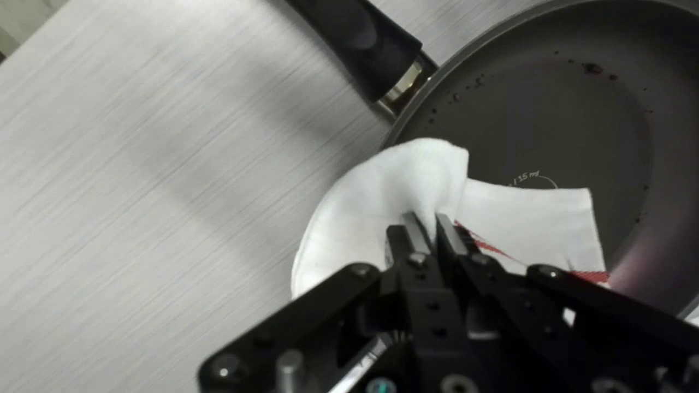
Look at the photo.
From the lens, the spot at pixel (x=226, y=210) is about 29.9cm away.
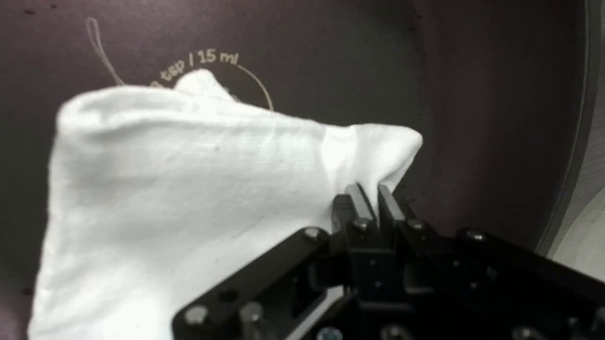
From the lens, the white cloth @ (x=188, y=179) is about 15.5cm away.
